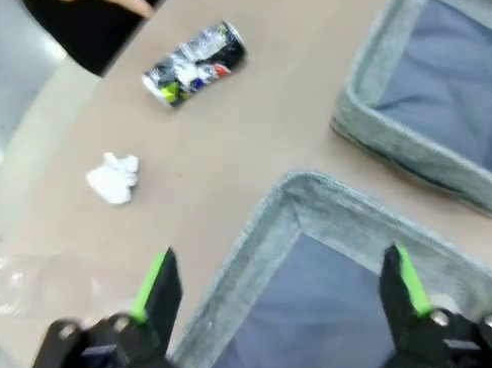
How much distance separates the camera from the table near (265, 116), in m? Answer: 0.399
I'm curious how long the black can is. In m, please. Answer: 0.113
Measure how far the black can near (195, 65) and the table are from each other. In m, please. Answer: 0.096
